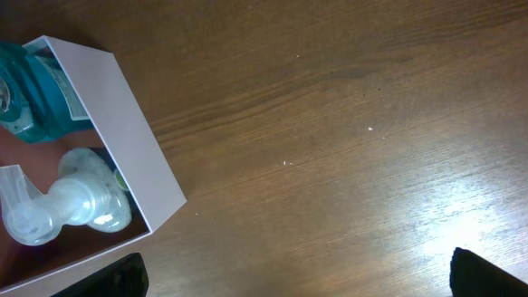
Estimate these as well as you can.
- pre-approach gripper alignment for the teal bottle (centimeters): 18.9 to the left and 1.2 up
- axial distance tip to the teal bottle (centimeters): 14.6
